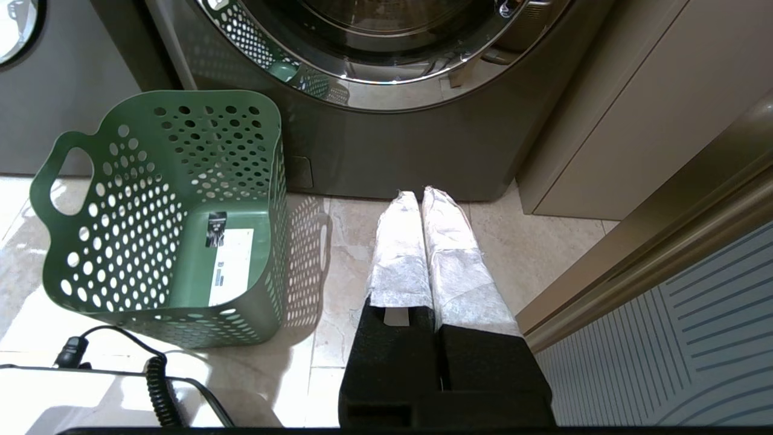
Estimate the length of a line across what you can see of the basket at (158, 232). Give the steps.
Real size ~ 39.7 cm
Opposite edges: (154, 91), (162, 340)
Size in the image = sqrt((162 - 154)**2 + (340 - 91)**2) = 249 px
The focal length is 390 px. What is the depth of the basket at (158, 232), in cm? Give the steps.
Distance = focal length * real size / size in the image = 390 * 39.7 / 249 = 62.2 cm
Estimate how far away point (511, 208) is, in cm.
95.2
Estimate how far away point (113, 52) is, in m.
0.622
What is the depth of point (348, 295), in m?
0.802
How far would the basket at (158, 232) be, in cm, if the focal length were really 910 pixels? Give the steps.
Distance = focal length * real size / size in the image = 910 * 39.7 / 249 = 145.1 cm
